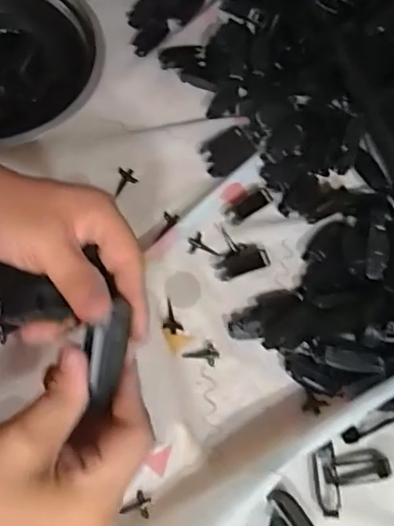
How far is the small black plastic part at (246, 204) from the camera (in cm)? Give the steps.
Edges: (227, 217), (268, 191)
Real size ≈ 4.6 cm
Apparent size = √((268 − 227)² + (217 − 191)²) = 49 px
Focal length ≈ 530 px
Distance = focal length × real size ÷ apparent size = 530 × 4.6 ÷ 49 = 49.8 cm
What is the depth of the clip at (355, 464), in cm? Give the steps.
Edges: (326, 479), (390, 467)
Real size ≈ 5.4 cm
Apparent size = √((390 − 326)² + (479 − 467)²) = 65 px
Distance = focal length × real size ÷ apparent size = 530 × 5.4 ÷ 65 = 44.0 cm
